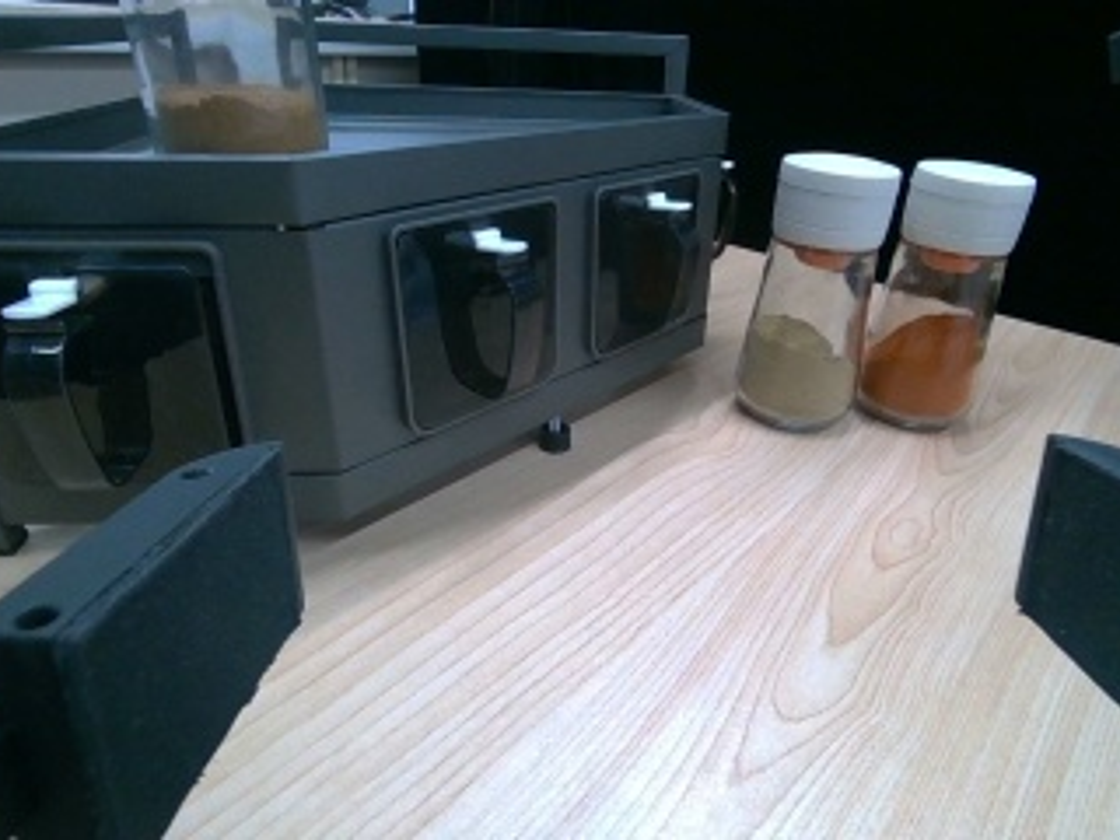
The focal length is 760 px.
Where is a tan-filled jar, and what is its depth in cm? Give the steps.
Location: (813, 292)
Edge pixels: (759, 279), (869, 302)
Apparent span = √((869 - 759)² + (302 - 279)²) = 112 px
True span ≈ 6.1 cm
Depth = focal length × true span / apparent span = 760 × 6.1 / 112 = 41.4 cm
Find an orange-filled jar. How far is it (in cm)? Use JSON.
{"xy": [943, 295], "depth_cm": 42.4}
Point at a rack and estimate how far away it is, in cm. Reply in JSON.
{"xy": [309, 194], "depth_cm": 25.6}
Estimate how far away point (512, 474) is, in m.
0.387
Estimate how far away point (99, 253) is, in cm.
25.3
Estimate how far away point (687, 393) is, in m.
0.489
